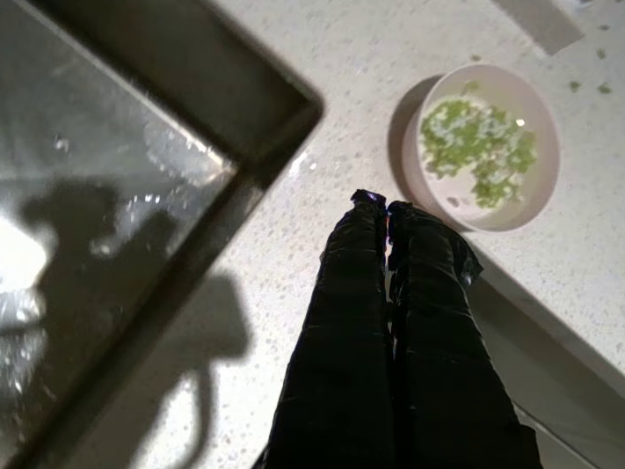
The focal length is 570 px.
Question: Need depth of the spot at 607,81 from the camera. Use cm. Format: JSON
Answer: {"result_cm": 52.0}

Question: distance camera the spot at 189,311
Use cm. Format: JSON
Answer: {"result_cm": 37.4}

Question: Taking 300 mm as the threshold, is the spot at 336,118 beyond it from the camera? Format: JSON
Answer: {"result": true}

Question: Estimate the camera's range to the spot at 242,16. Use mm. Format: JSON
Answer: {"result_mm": 405}

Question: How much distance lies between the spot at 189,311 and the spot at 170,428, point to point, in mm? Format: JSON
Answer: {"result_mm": 76}

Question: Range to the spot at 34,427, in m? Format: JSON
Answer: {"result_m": 0.531}

